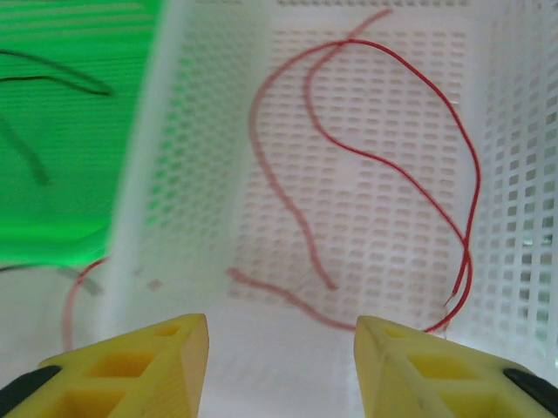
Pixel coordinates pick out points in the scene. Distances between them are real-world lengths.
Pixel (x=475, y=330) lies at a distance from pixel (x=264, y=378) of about 6.4in.
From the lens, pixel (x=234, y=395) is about 11.0in away.
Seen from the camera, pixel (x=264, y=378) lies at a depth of 10.9in.
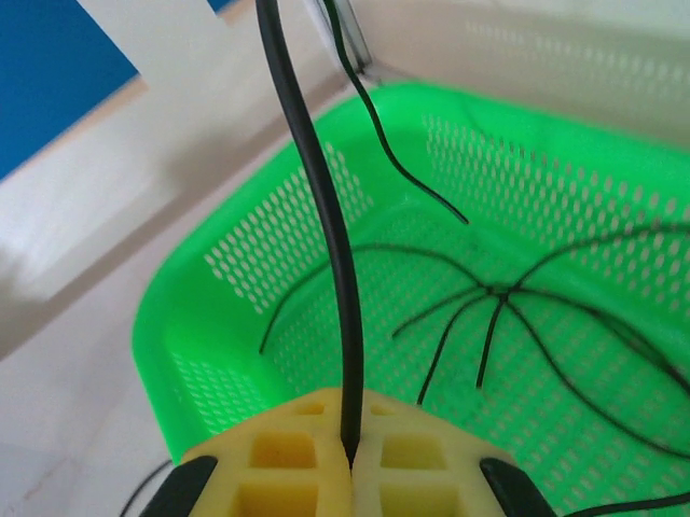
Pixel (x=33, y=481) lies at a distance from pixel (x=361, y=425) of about 17.2in.
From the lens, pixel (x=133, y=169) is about 20.6in away.
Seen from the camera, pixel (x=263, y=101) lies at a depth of 21.9in.
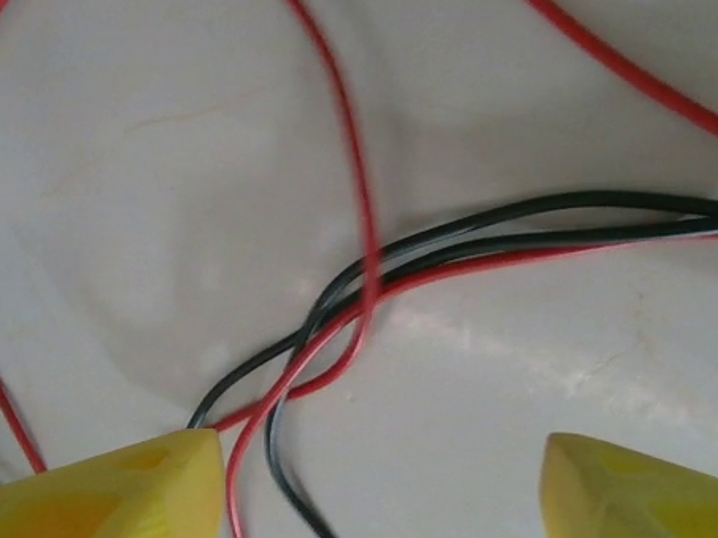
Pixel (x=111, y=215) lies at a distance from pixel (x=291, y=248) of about 2.3in.
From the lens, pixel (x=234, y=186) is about 6.2in away.
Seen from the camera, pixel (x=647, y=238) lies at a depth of 4.7in.
